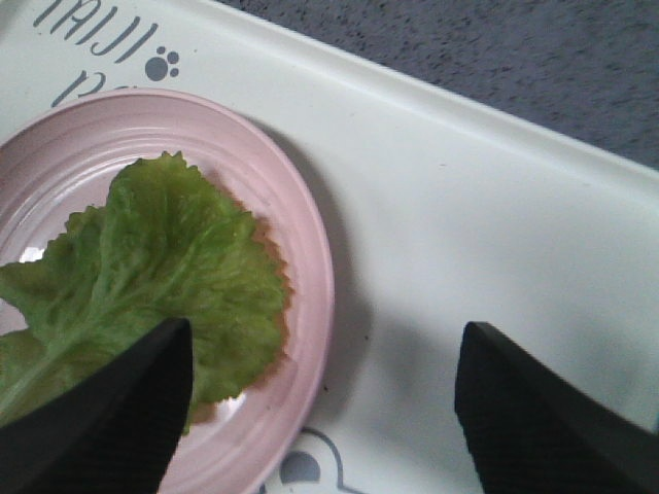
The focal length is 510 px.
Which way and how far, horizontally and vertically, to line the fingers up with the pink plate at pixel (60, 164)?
left 132 mm, then up 10 mm
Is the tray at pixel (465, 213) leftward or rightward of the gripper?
right
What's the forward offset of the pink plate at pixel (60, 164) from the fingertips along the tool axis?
152 mm
